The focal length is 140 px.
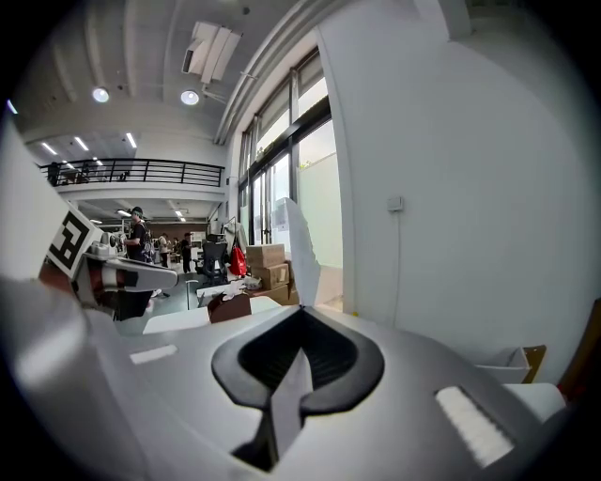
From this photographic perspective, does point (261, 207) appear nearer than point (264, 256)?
No

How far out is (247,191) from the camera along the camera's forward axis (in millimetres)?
3445

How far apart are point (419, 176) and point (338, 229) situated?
34.45 inches

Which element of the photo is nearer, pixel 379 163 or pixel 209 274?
pixel 379 163

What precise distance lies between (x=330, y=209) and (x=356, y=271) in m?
0.771

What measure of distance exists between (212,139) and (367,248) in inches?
234.37

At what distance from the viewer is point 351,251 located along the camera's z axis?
91.5 cm

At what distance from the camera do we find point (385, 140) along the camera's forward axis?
2.352 feet

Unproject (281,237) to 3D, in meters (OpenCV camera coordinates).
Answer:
(-0.335, 0.020, 2.193)

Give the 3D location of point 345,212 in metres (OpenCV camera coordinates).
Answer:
(0.293, -0.160, 0.950)

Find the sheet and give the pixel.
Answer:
[300, 249]

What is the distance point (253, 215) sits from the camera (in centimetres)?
306.1

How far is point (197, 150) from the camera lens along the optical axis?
3717mm

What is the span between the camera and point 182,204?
424.4 centimetres

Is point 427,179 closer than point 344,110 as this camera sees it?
Yes

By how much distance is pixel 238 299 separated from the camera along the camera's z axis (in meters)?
0.462

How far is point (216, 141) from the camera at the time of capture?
13.330 feet

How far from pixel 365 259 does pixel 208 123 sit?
20.743 feet
